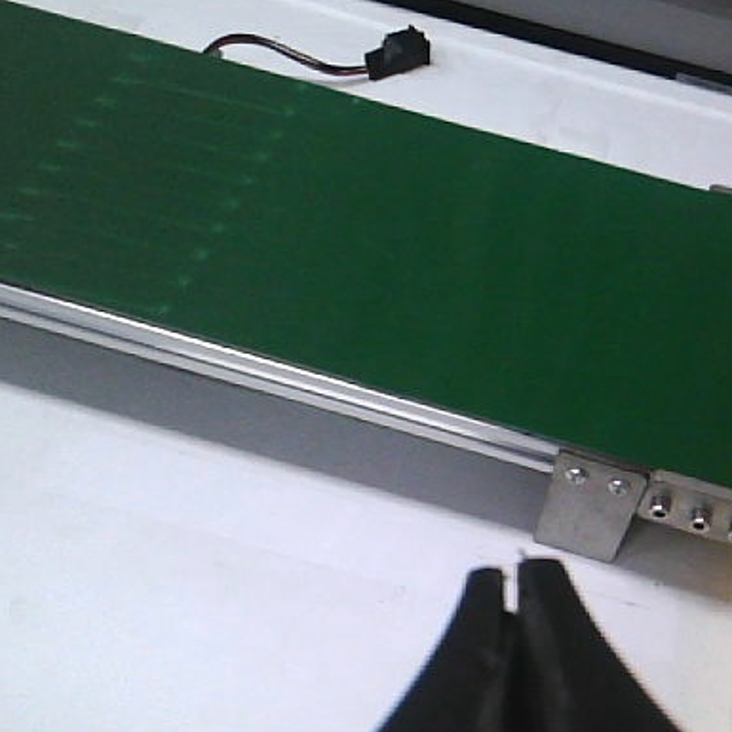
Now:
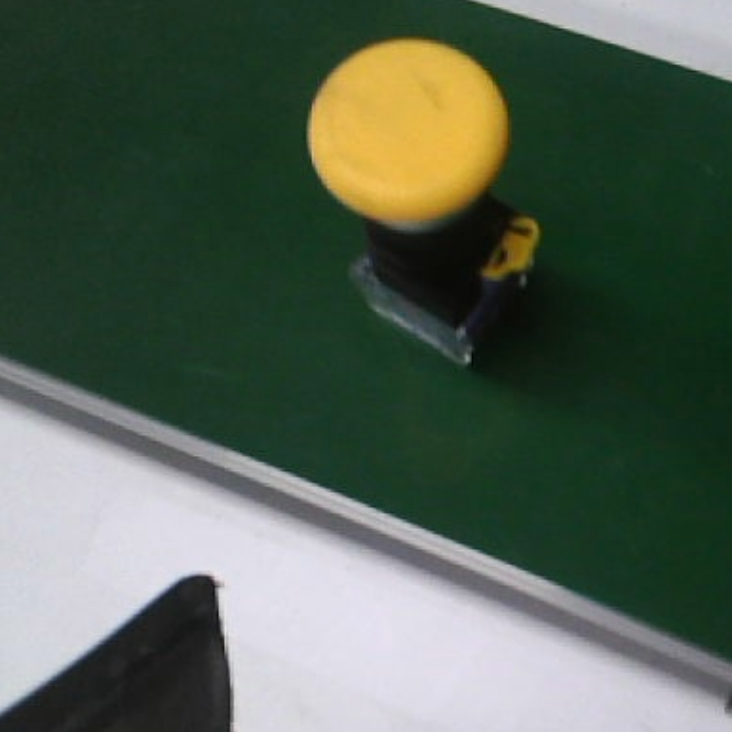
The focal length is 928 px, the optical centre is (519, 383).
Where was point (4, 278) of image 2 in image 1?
[11, 236]
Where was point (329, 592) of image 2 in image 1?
[238, 486]
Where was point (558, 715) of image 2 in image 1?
[415, 553]
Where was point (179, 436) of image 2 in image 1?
[142, 328]
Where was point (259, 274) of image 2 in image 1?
[198, 234]
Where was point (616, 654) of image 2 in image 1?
[456, 513]
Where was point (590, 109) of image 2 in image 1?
[419, 148]
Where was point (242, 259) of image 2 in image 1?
[185, 225]
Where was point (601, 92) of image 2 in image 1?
[426, 139]
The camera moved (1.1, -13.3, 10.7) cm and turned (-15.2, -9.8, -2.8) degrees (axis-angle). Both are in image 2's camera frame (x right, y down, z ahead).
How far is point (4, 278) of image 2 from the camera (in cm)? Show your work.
In image 1: (11, 236)
Lens distortion: small
With the camera's turn undone = (11, 236) rotated by (15.2, 9.8, 2.8) degrees = (184, -34)
Shift in y = -34 − 278 = -312 px
Pixels from centre = -34 − 383 = -417 px
Depth = (focal length × move down − pixels from centre × move ahead) ÷ shift = (928 × (-13.3) − (-417) × 10.7) ÷ (-312) = (-12342.4 − (-4461.9)) ÷ (-312) = -7880.5 ÷ (-312) = 25.3 cm
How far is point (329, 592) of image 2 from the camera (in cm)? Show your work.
In image 1: (238, 486)
Lens distortion: small
With the camera's turn undone = (238, 486) rotated by (15.2, 9.8, 2.8) degrees = (405, 229)
Shift in y = 229 − 592 = -363 px
Pixels from centre = 229 − 383 = -154 px
Depth = (focal length × move down − pixels from centre × move ahead) ÷ shift = (928 × (-13.3) − (-154) × 10.7) ÷ (-363) = (-12342.4 − (-1647.8)) ÷ (-363) = -10694.6 ÷ (-363) = 29.5 cm
